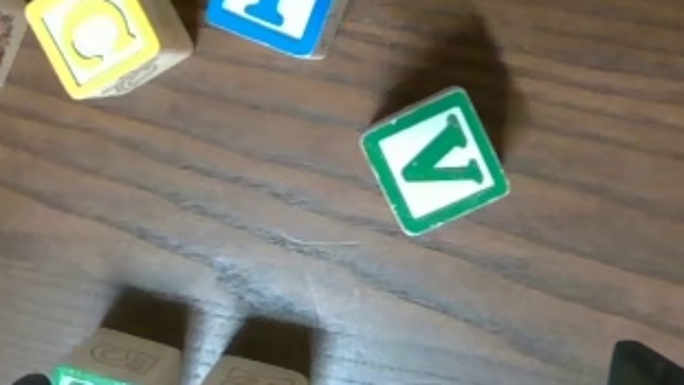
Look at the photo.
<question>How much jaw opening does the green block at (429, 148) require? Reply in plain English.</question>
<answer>From the image, the width of the green block at (429, 148) is estimated at 1.1 inches.</answer>
